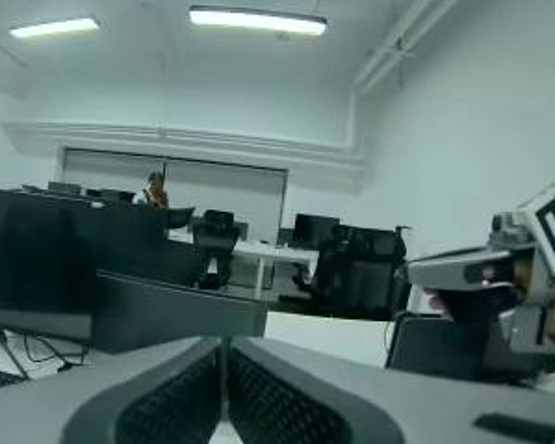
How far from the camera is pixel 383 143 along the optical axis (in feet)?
10.817

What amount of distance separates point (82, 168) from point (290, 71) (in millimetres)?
3567

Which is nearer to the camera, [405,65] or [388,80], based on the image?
[405,65]

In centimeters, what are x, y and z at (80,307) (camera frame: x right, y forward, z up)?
(-48.0, 57.9, -22.8)

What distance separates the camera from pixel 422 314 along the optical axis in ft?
2.591

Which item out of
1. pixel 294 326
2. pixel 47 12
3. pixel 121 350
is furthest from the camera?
pixel 47 12

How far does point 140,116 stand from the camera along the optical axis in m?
3.511

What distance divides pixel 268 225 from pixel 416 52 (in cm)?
283.6

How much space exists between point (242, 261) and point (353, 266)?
2620mm

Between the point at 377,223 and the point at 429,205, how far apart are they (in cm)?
95.3

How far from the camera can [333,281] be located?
158.5cm

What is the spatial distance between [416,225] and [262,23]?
2256mm

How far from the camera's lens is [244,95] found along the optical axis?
3626 millimetres

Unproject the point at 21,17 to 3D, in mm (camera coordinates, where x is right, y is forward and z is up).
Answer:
(-3337, 2164, 2760)

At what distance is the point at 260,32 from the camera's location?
2965 mm

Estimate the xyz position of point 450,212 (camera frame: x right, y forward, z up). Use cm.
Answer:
(133.3, 206.2, 5.2)

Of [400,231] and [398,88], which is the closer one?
[400,231]

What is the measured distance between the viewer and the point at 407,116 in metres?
2.758

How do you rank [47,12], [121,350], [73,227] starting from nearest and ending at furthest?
1. [73,227]
2. [121,350]
3. [47,12]

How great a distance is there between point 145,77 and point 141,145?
1.055m

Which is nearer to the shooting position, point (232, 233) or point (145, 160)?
point (232, 233)

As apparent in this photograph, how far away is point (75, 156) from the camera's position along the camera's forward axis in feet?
12.024

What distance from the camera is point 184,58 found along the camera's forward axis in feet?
11.425
